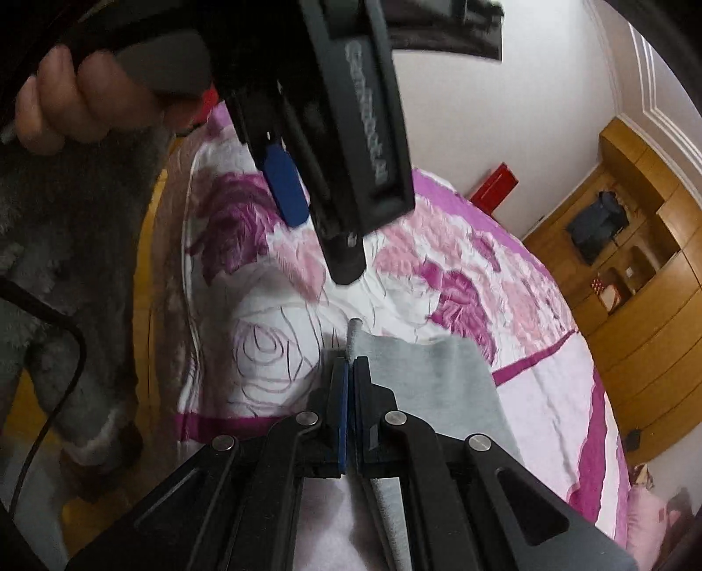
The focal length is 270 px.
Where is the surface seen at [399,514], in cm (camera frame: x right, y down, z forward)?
(2.1, 9.4, 8.6)

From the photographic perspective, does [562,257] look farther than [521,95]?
Yes

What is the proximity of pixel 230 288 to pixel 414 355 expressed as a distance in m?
0.116

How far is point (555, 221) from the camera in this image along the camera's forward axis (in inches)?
99.68

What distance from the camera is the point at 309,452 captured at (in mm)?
69

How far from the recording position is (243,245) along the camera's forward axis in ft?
0.473

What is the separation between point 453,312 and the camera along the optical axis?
225 millimetres

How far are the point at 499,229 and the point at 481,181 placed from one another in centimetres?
150.7

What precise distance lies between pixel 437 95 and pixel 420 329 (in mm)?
1616

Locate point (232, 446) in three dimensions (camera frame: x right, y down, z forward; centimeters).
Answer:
(-3.5, 4.4, 6.4)

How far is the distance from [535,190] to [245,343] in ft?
9.813

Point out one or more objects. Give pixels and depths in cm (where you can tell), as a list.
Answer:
- grey pants (443,374): 17.0 cm
- floral bedspread (272,351)

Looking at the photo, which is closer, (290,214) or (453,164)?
(290,214)

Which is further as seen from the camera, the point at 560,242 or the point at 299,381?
the point at 560,242

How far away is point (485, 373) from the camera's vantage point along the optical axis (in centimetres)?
19.2

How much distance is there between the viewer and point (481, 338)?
0.230m

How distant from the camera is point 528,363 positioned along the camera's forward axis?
0.901 feet

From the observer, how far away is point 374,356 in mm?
145
